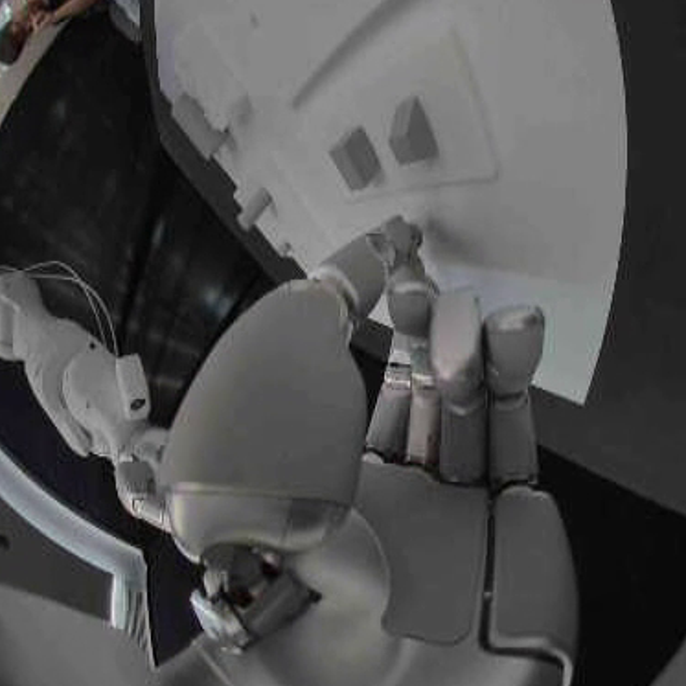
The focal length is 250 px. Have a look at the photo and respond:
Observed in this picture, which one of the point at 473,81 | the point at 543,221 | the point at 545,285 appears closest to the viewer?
the point at 473,81

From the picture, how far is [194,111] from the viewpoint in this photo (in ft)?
0.555

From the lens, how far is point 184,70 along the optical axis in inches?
5.55

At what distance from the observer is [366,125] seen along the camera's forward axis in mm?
97

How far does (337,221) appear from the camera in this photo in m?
0.191

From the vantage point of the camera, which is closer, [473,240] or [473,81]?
[473,81]

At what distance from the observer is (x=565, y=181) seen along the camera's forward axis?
60 millimetres

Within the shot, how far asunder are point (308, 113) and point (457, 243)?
10.5 cm

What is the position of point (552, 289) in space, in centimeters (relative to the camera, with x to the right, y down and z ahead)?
(10.6, -2.0, 9.9)

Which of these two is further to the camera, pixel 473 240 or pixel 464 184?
pixel 473 240

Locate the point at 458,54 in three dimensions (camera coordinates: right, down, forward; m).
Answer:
(0.037, -0.074, 0.054)

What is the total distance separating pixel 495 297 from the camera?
13.5cm

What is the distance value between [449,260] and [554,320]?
0.070 meters

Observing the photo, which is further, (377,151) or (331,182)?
(331,182)

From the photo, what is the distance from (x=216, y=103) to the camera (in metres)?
0.142

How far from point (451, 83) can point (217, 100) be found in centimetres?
16.4

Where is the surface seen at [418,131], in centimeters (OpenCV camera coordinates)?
(2.7, -6.0, 7.5)

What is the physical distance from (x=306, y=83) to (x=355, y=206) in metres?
0.074

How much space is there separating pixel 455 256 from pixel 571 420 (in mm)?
188

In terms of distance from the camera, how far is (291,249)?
0.285 metres

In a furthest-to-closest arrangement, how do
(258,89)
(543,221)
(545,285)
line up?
(258,89), (545,285), (543,221)

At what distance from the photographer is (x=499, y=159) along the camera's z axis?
7.5 cm

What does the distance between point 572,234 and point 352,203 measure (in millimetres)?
130
